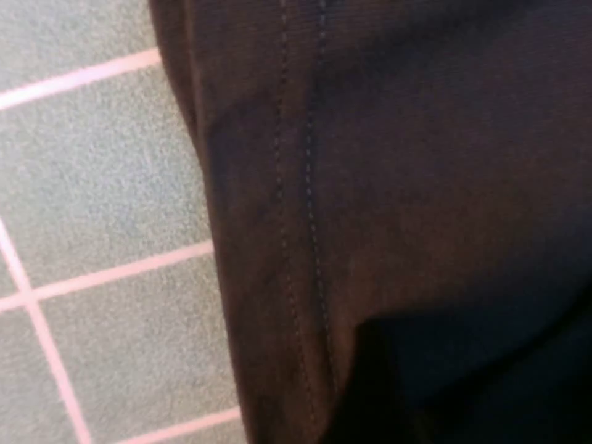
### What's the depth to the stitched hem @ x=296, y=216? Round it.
about 4 inches

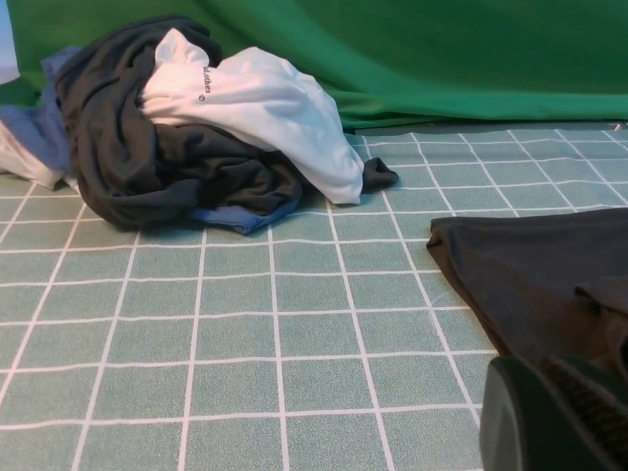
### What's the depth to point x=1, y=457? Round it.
about 11 inches

